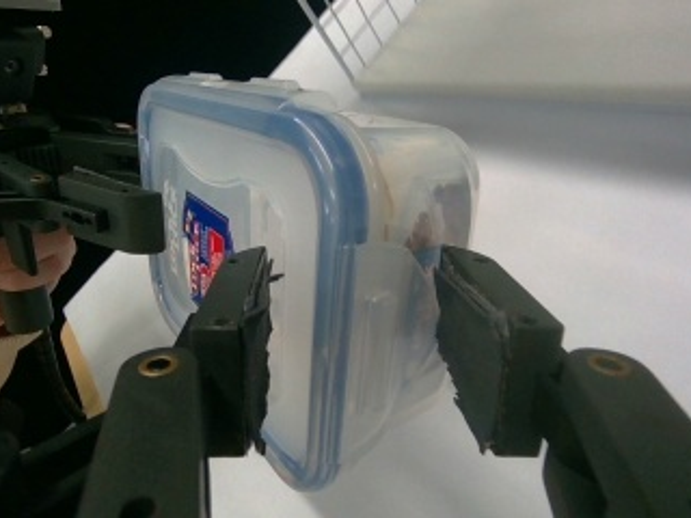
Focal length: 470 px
the container at column 290, row 206 to the point at column 527, row 210 straight line = 177 millimeters
depth to the container at column 290, row 206 = 95 millimeters
the point at column 232, row 186-the point at column 370, row 296 closer to camera = The point at column 370, row 296
